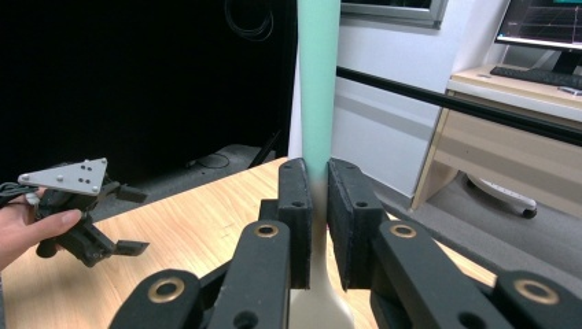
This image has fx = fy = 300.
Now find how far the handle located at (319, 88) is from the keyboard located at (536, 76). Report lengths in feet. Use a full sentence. The straight-line distance between the keyboard located at (536, 76) and the handle located at (319, 88) is 5.3 feet.
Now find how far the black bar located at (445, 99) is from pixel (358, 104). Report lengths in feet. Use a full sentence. The straight-line distance between pixel (358, 104) and the black bar located at (445, 99) is 2.0 feet.
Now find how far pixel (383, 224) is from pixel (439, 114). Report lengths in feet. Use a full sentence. The straight-line distance between pixel (439, 114) and pixel (383, 224) is 4.8 feet.
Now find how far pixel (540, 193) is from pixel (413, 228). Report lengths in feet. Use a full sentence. The straight-line distance between pixel (413, 228) and pixel (540, 193) is 4.9 feet.
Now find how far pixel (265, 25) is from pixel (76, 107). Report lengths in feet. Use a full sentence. The straight-line distance between pixel (76, 107) and pixel (265, 25) is 3.2 feet.
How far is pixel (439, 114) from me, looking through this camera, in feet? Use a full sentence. Pixel (439, 114) sits 4.4 feet from the camera.
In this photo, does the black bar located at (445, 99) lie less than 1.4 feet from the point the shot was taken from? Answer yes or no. No.
